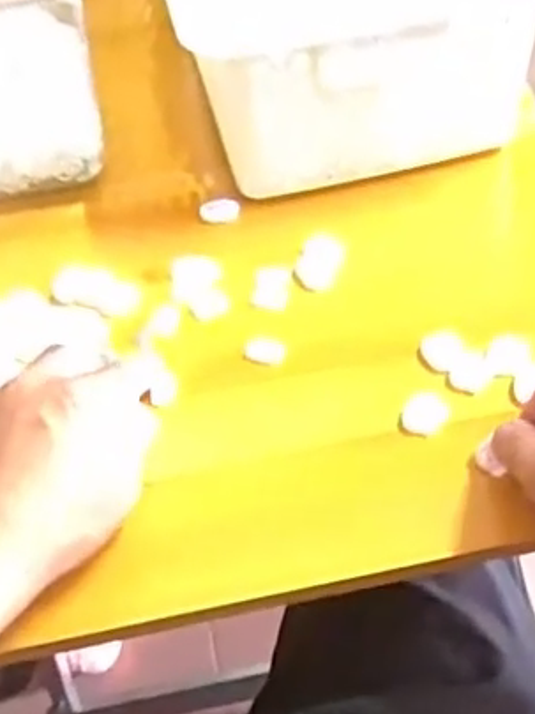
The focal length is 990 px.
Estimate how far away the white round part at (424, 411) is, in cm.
51.2
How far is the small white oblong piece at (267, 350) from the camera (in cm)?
53.4
